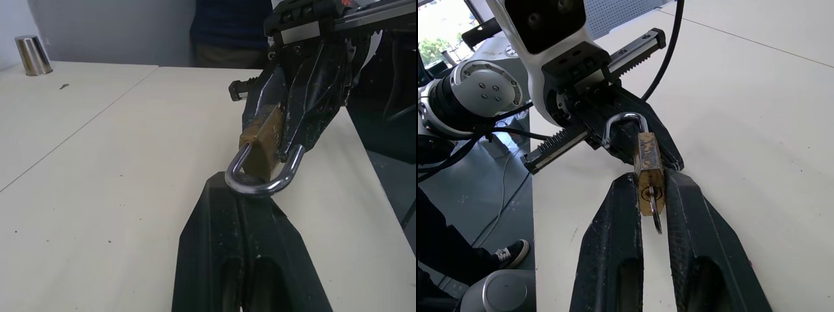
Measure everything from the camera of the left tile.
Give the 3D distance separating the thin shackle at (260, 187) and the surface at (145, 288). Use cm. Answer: About 14.6cm, straight-line.
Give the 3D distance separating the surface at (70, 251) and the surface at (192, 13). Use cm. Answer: About 86.6cm, straight-line.
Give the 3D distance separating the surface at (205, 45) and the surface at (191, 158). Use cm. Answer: About 67.4cm, straight-line.
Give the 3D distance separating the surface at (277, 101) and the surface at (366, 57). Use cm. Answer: About 5.2cm, straight-line.
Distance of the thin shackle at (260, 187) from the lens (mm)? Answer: Around 72mm.
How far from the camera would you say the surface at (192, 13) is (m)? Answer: 0.857m, roughly.
